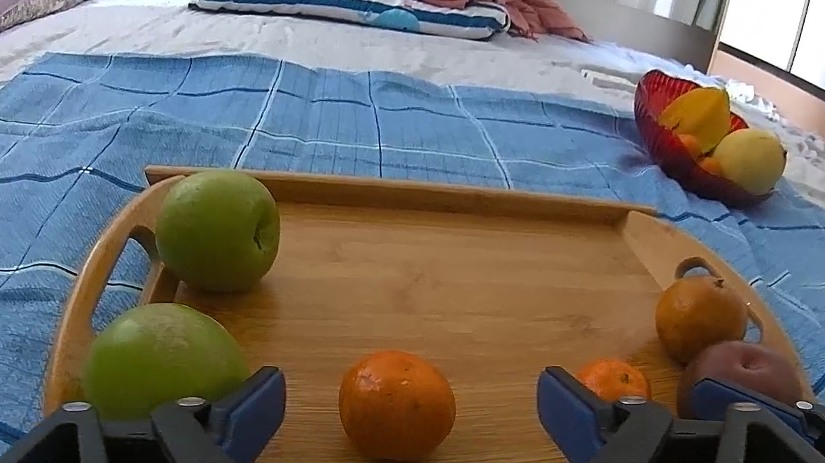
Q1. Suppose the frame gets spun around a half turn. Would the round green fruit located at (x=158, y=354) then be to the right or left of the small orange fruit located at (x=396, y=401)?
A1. right

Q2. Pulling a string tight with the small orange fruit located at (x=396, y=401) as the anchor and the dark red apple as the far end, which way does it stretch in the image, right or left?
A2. right

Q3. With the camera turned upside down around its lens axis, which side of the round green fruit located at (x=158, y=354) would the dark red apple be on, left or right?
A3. left

